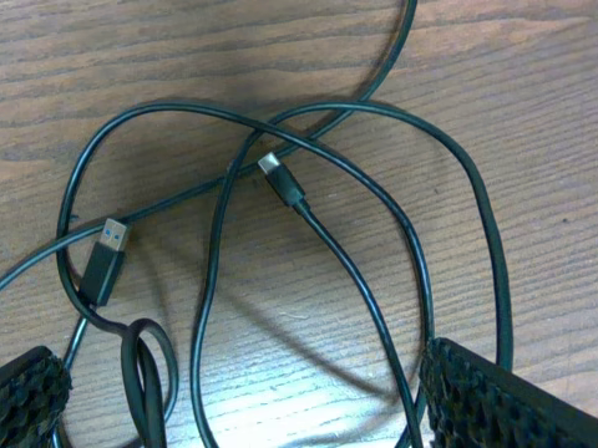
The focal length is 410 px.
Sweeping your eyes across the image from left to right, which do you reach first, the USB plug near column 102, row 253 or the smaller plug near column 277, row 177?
the USB plug
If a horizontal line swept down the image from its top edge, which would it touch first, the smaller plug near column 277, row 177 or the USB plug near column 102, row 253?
the smaller plug
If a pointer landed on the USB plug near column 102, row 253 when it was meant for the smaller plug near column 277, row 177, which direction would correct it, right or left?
right
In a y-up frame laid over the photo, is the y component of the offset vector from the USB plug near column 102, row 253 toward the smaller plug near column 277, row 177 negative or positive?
positive
